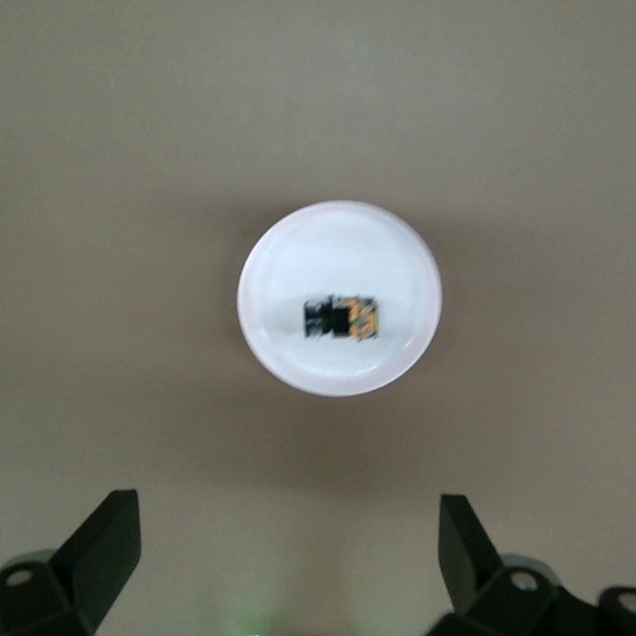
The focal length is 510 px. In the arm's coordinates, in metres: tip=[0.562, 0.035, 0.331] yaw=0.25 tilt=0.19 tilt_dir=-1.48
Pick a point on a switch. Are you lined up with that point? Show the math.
Switch: at (346, 318)
Where the gripper would land: (322, 278)
Gap right in the picture ~ 0.022 m
Gap up in the picture ~ -0.032 m
Picture right, in the arm's axes = (cos(yaw), sin(yaw)) = (cos(0.25), sin(0.25)) = (0.969, 0.247)
Picture up, in the arm's axes = (-sin(yaw), cos(yaw)) = (-0.247, 0.969)
Move = gap right * picture right + gap up * picture up = 0.022 * (0.969, 0.247) + (-0.032) * (-0.247, 0.969) = (0.029, -0.026) m
Goal = tip + move = (0.562, 0.035) + (0.029, -0.026) = (0.591, 0.009) m
Length of the move = sqrt(0.029**2 + (-0.026)**2) = 0.039 m
Lined up (within 0.02 m)? 0.039 >= 0.02, so no
